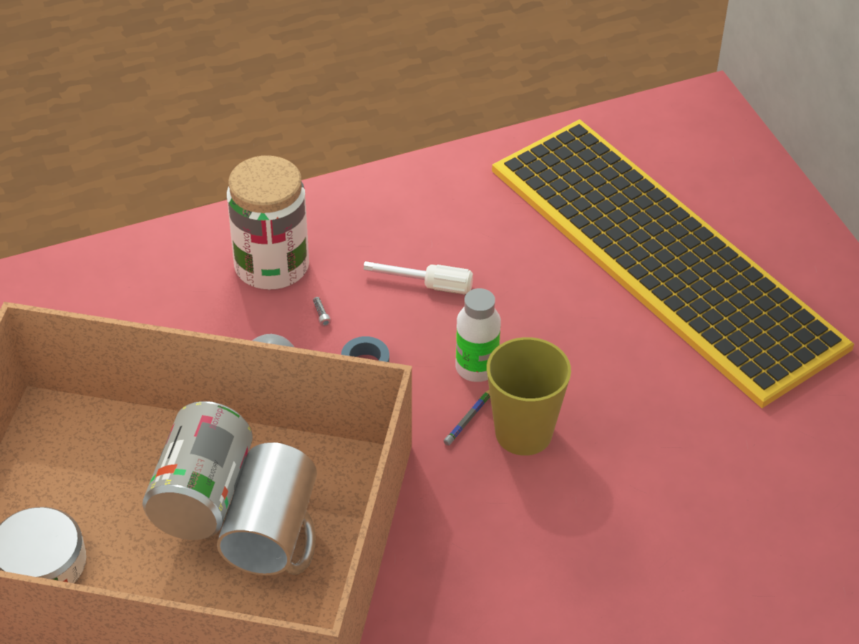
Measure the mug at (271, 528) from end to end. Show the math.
Real span ~ 11.7 cm
Endpoints: (256, 573), (298, 450)
Span in pixels = sqrt((298 - 256)**2 + (573 - 450)**2) = 130 px
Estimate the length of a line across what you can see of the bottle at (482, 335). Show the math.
Real span ~ 4.3 cm
Endpoints: (457, 334), (500, 336)
Span in pixels = sqrt((500 - 457)**2 + (336 - 334)**2) = 43 px
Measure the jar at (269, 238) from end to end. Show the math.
Real span ~ 14.1 cm
Endpoints: (262, 156), (274, 288)
Span in pixels = sqrt((274 - 262)**2 + (288 - 156)**2) = 133 px
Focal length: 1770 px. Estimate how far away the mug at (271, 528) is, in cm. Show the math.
Distance = focal length * real span / span in pixels = 1770 * 11.7 / 130 = 159.3 cm
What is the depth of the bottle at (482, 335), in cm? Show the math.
Distance = focal length * real span / span in pixels = 1770 * 4.3 / 43 = 177.0 cm
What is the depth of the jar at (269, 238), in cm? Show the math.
Distance = focal length * real span / span in pixels = 1770 * 14.1 / 133 = 187.6 cm
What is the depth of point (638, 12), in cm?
344.2
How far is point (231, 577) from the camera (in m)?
1.626
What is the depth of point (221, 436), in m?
1.601
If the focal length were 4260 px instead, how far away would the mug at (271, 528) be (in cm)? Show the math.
Distance = focal length * real span / span in pixels = 4260 * 11.7 / 130 = 383.4 cm
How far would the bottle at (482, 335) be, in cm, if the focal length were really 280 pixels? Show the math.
Distance = focal length * real span / span in pixels = 280 * 4.3 / 43 = 28.0 cm
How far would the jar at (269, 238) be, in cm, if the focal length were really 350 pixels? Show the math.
Distance = focal length * real span / span in pixels = 350 * 14.1 / 133 = 37.1 cm
